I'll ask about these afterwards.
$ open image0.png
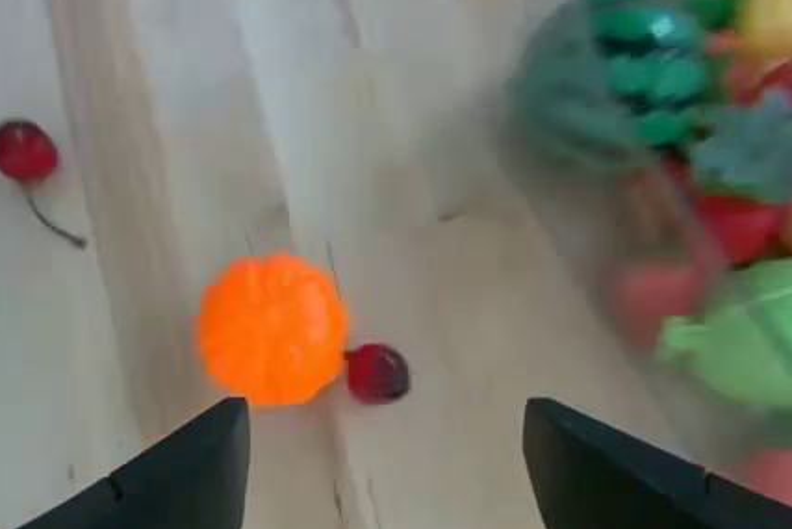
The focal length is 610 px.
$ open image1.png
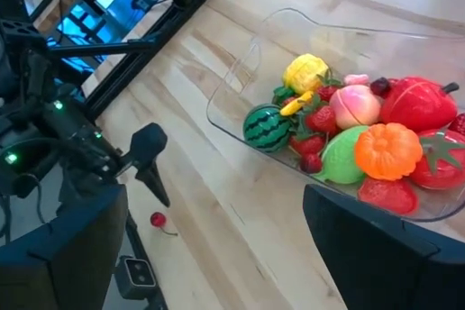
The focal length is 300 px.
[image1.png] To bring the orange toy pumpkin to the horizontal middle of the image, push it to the left.
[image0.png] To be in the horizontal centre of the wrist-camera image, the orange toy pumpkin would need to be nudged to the right.
